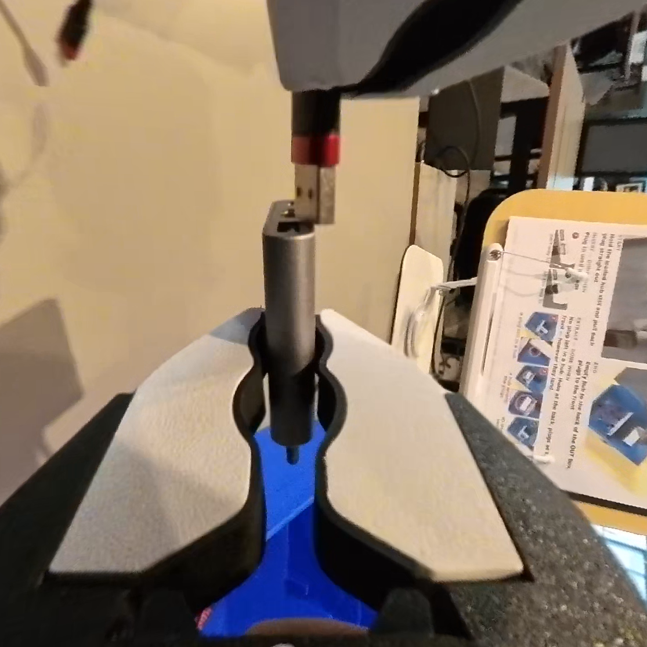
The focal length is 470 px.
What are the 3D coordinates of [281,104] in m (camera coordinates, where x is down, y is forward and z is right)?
(-0.164, 0.360, -0.033)

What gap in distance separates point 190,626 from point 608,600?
53 mm

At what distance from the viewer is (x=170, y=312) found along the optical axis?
0.288 m

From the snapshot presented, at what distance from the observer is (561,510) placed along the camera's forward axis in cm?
7.3

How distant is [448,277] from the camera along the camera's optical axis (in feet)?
2.489

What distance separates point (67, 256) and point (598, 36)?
5511mm

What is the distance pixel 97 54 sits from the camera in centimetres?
23.2

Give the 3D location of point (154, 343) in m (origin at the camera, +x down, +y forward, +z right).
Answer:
(0.013, 0.280, -0.104)

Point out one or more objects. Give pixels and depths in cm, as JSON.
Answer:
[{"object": "plug", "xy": [315, 174], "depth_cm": 10.0}]

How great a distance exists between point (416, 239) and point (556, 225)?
0.569 ft

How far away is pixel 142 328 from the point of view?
27.1cm

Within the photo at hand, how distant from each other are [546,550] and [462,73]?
0.079 m

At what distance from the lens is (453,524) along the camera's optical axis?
7.0cm

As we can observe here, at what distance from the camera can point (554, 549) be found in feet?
0.219

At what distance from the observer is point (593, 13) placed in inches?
3.08
